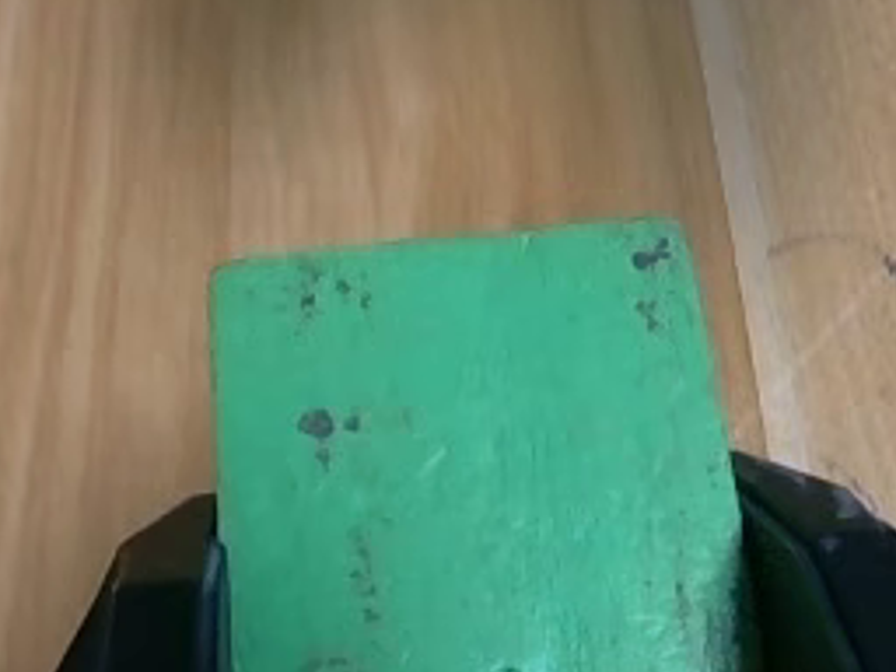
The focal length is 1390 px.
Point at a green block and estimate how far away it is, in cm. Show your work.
Position in the image: (477, 498)
Endpoints: (220, 527), (733, 483)
Span in pixels = sqrt((733 - 220)**2 + (527 - 483)**2) = 515 px
True span ~ 4.1 cm
Distance from the camera = focal length * true span / span in pixels = 1390 * 4.1 / 515 = 11.1 cm
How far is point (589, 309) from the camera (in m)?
0.115
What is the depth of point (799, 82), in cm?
23.7
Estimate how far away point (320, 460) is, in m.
0.113
